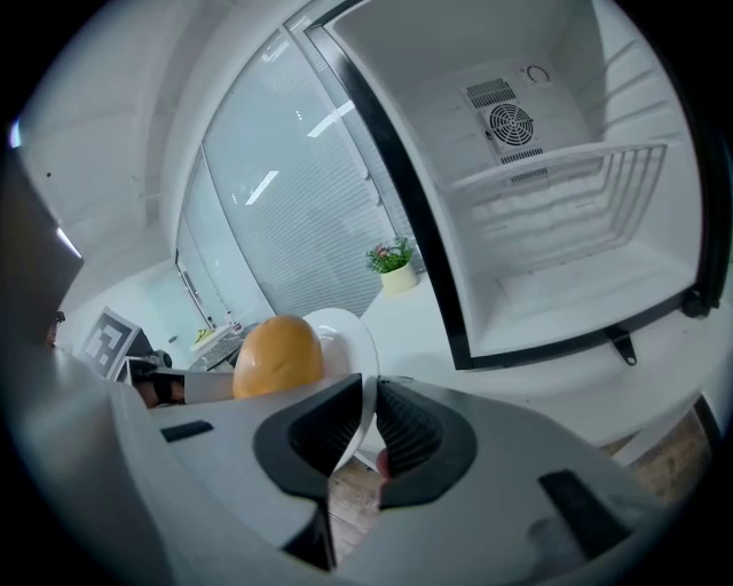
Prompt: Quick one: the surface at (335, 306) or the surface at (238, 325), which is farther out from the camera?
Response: The surface at (238, 325)

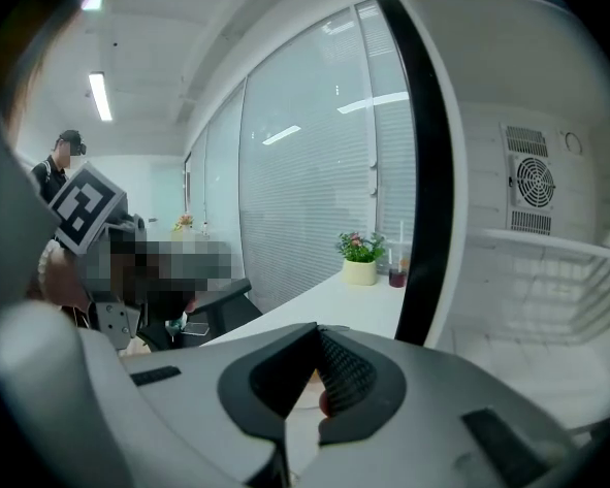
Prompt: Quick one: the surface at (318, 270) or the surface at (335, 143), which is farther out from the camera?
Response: The surface at (318, 270)

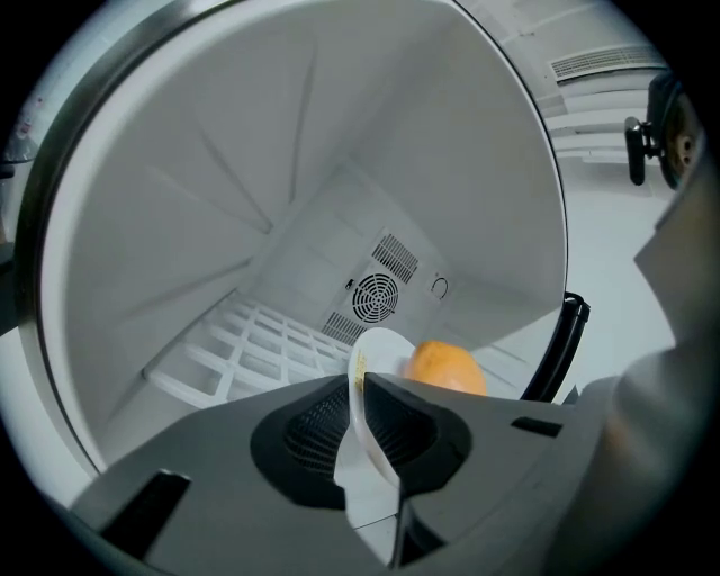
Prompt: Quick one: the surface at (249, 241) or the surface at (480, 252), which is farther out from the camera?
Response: The surface at (480, 252)

